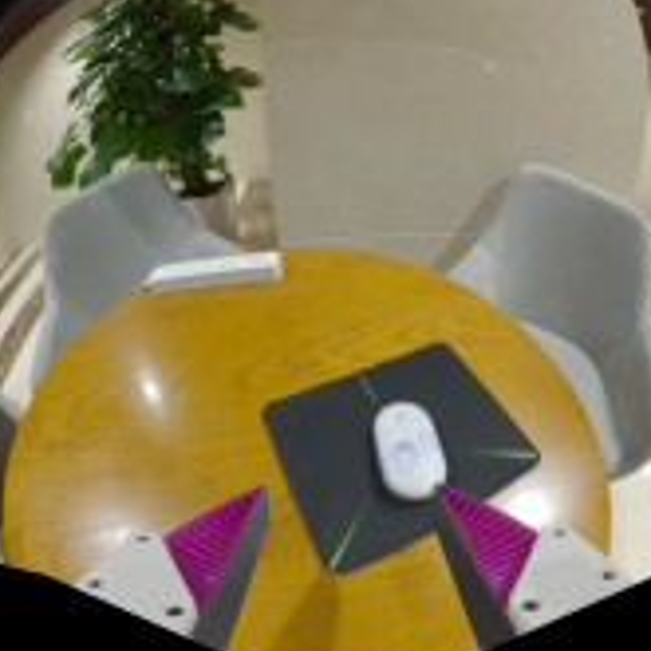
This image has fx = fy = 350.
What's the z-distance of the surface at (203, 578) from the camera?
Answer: 7.8 centimetres.
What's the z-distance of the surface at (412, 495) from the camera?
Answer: 26.5 centimetres.
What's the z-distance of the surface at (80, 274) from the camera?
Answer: 90.5 centimetres.
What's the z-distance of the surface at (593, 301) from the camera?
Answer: 78.0 centimetres.
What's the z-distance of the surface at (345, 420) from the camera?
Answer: 35.2 centimetres.
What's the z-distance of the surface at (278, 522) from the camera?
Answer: 27.4 centimetres.
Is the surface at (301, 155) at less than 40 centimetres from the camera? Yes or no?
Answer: No.
